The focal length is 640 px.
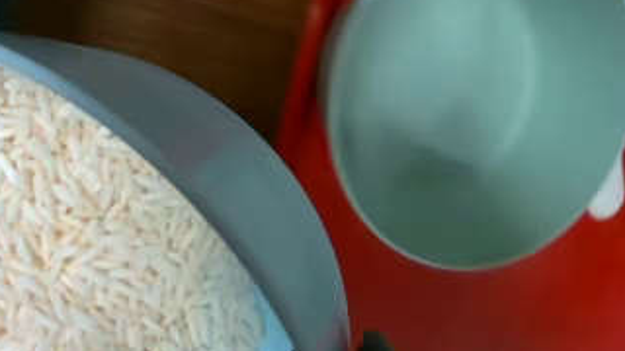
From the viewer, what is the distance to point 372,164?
0.800 feet

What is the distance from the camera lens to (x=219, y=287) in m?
0.119

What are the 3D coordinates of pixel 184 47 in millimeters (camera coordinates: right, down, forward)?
(-43, -43, 215)

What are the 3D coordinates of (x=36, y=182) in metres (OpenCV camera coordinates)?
(-0.051, 0.001, 0.121)

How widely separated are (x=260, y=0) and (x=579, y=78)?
4.93 inches

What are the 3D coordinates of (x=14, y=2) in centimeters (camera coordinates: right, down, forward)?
(-9.1, -5.3, 19.5)

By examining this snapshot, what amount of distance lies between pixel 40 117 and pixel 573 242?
0.253 metres

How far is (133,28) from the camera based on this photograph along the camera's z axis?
0.208 m

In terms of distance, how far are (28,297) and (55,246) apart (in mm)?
12

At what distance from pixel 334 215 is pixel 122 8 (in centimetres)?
10.8

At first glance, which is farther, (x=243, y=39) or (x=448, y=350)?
(x=448, y=350)

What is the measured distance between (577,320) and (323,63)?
0.648ft

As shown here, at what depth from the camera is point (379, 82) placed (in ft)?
0.774

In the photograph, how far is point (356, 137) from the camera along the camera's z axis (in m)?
0.239

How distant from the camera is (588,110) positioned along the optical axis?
23.8 centimetres

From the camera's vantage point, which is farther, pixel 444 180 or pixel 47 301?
pixel 444 180

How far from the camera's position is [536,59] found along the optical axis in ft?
0.816

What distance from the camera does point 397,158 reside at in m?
0.248

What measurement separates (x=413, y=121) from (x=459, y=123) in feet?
0.069

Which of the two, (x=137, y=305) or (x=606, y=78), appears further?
(x=606, y=78)

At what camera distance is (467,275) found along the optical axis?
0.281 meters

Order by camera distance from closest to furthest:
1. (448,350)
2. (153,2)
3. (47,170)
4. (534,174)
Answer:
(47,170) → (153,2) → (534,174) → (448,350)

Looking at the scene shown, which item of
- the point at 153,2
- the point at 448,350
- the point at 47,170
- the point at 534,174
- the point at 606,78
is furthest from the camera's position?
the point at 448,350
